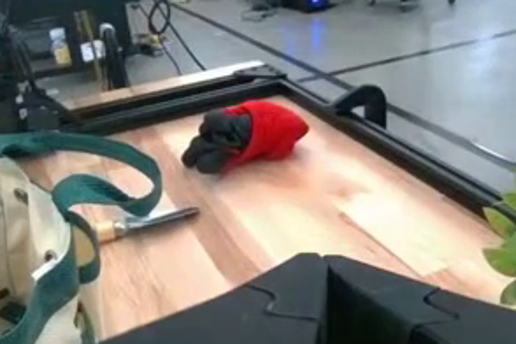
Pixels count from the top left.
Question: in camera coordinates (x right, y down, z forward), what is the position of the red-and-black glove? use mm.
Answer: (-16, -52, 607)

